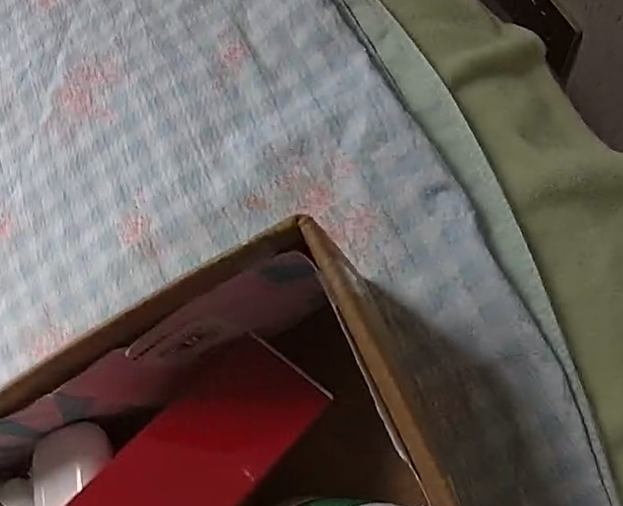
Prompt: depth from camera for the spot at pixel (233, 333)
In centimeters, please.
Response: about 19.7 centimeters

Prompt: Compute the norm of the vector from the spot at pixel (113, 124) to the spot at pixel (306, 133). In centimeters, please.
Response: about 11.1 centimeters

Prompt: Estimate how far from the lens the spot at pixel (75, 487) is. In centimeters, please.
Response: about 18.6 centimeters

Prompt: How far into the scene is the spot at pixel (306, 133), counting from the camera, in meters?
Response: about 0.249 meters

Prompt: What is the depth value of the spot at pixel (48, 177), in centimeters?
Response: about 28.6 centimeters

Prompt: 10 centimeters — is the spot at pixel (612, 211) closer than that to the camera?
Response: no

